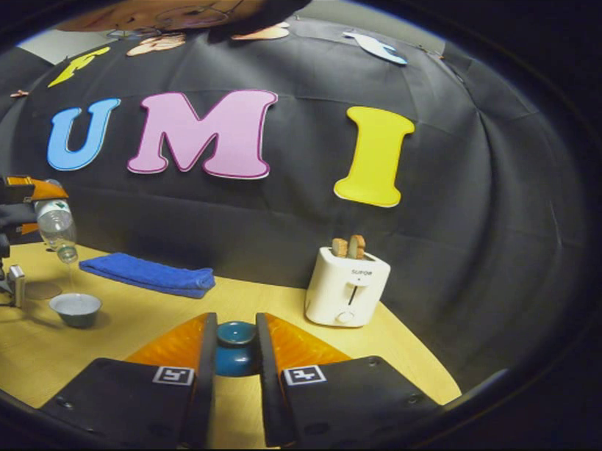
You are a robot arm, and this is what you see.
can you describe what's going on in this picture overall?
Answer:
a wide, fisheye-style view shows a light wooden table with a white toaster holding bread, a folded blue cloth and a pale bowl, with black and orange gripper jaws around a teal item up front. on the left, another gripper tips a clear bottle over the bowl. behind it all is a dark curtain with big colorful letters on it.
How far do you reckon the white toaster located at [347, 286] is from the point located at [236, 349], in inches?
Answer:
about 10.7 inches
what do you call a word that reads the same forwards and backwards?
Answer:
it's called a palindrome.
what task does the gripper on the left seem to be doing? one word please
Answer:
pouring
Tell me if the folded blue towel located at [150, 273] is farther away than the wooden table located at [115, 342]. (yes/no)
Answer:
yes
